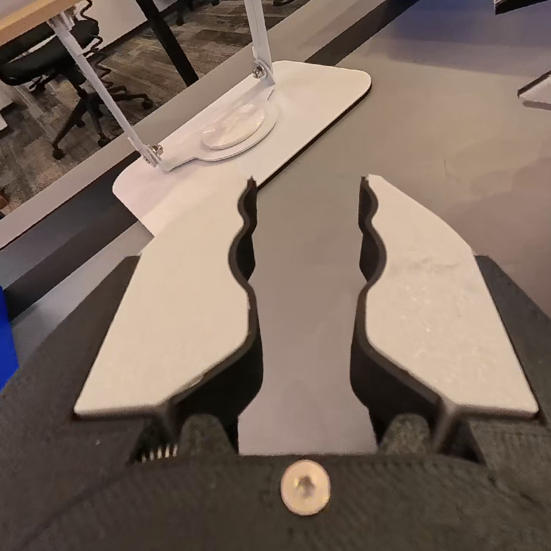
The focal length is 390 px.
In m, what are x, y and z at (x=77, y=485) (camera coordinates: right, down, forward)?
(-0.025, 0.026, 0.060)

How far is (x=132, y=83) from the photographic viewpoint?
9.596 feet

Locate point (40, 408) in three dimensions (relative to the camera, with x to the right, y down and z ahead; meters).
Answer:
(-0.036, 0.019, 0.069)

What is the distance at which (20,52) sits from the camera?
2247 mm

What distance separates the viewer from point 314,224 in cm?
24.7

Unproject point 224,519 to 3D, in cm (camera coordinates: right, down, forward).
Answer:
(-0.5, 2.7, 5.2)

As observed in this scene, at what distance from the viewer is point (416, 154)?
24.4 centimetres

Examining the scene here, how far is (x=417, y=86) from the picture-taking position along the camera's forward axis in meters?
0.285

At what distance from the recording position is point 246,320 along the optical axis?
0.259 feet

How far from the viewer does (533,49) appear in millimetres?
253

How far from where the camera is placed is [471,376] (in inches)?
2.63

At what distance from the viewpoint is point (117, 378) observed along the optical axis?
72mm
